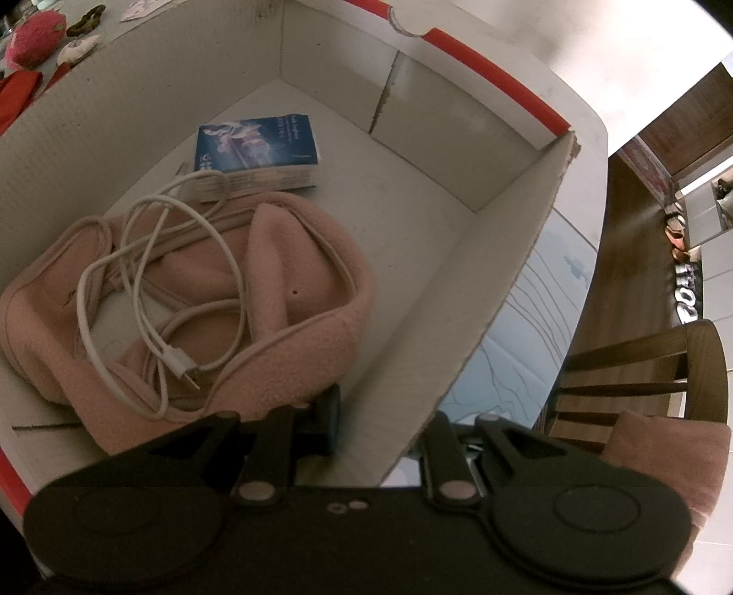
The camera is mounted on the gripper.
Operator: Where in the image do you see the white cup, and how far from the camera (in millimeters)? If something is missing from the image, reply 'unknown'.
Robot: unknown
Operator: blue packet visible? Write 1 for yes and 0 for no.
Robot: 1
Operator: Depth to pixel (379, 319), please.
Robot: Roughly 198 mm
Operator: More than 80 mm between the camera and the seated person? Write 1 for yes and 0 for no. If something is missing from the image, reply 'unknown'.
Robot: unknown
